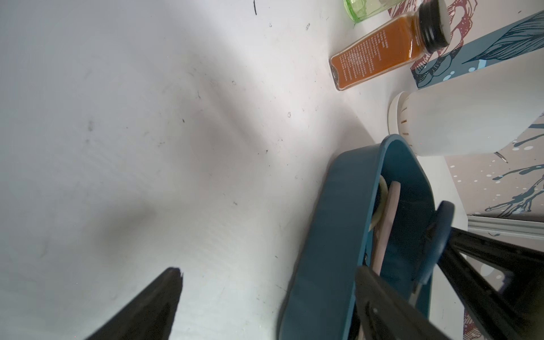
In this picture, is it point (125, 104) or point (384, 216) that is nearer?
point (125, 104)

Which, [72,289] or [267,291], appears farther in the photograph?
[267,291]

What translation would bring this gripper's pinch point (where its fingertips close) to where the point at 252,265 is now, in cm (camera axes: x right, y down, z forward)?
(-1.4, 2.8, 6.4)

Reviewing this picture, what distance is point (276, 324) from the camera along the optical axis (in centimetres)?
17.0

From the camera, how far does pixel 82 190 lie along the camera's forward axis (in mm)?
102

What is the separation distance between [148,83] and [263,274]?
0.16 m

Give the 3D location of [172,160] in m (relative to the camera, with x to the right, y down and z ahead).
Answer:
(-0.065, -0.004, 0.129)

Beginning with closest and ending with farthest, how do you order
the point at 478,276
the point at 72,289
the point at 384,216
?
1. the point at 72,289
2. the point at 478,276
3. the point at 384,216

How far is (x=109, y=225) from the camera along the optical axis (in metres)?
0.11

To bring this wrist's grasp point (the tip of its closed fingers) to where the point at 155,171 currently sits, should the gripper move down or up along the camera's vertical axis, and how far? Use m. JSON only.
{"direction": "up", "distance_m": 0.047}

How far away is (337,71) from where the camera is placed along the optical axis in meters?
0.24

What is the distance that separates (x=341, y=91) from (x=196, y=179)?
219 mm

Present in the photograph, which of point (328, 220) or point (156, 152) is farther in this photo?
point (328, 220)

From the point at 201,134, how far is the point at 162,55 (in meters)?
0.06

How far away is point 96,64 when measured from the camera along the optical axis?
0.357 feet

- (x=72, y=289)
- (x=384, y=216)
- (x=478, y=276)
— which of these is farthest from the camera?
(x=384, y=216)

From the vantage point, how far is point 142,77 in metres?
0.12

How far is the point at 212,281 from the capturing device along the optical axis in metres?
0.14

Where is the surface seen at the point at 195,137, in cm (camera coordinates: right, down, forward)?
(-5.4, -2.0, 13.9)

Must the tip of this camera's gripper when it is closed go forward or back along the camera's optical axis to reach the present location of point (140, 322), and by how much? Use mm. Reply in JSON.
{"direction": "back", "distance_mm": 30}

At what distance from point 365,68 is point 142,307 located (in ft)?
0.86

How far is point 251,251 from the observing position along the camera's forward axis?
160 millimetres

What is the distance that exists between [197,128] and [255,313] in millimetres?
148

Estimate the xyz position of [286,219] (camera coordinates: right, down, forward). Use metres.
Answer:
(0.017, 0.048, 0.185)

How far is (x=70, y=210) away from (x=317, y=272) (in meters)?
0.17

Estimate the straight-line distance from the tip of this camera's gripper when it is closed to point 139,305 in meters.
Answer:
0.05

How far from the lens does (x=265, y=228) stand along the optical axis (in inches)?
6.66
